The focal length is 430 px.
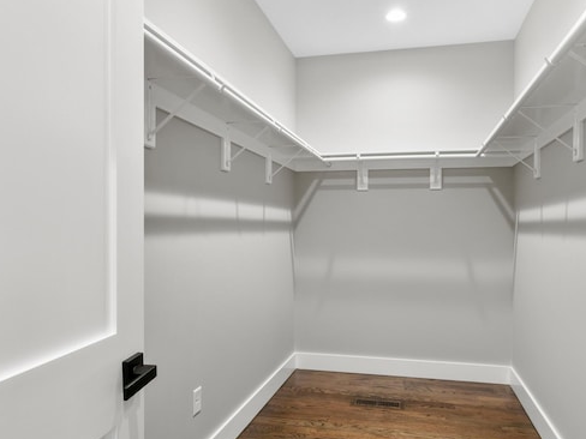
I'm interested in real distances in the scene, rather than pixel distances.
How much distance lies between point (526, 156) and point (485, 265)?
85cm

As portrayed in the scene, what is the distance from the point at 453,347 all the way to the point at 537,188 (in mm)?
1365

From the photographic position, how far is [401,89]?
3.34 m

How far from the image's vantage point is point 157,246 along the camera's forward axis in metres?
1.63

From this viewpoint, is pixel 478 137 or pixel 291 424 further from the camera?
pixel 478 137

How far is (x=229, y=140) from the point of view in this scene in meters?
2.22

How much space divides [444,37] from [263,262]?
6.78 ft

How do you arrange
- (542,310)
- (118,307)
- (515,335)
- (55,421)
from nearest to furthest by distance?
(55,421) < (118,307) < (542,310) < (515,335)

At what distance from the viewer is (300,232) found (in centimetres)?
350

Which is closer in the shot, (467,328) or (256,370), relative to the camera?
(256,370)

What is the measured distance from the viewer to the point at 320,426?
242 centimetres

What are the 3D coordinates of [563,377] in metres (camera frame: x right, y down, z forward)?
(1.30, 0.76, 1.97)

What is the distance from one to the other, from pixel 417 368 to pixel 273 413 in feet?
4.13

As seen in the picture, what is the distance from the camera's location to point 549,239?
2.25 m

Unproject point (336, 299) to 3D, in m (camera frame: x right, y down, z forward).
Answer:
(0.36, 0.65, 3.43)

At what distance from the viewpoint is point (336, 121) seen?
11.4 ft

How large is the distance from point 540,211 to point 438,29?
1.45 meters

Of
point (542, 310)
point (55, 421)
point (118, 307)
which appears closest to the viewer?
point (55, 421)

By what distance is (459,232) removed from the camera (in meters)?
3.21

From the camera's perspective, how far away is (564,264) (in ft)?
6.59

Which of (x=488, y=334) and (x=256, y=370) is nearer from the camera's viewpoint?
(x=256, y=370)

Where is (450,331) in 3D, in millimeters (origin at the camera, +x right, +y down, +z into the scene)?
(1211, 862, 3196)

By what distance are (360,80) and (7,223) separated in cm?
318
